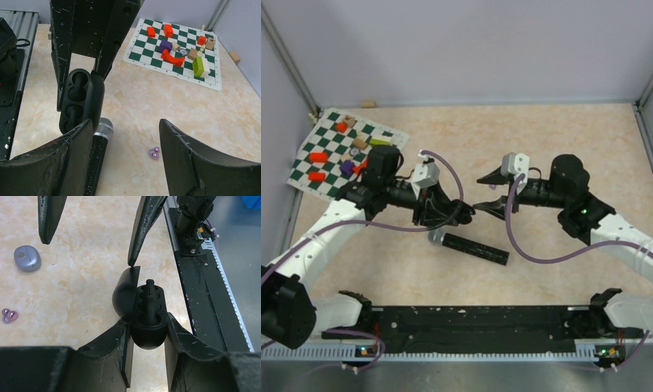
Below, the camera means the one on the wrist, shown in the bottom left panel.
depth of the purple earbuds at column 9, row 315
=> around 0.35 m
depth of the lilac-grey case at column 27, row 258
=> around 0.40 m
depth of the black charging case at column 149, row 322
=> around 0.10 m
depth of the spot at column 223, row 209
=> around 0.60 m
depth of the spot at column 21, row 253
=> around 0.40 m
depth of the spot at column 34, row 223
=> around 0.48 m
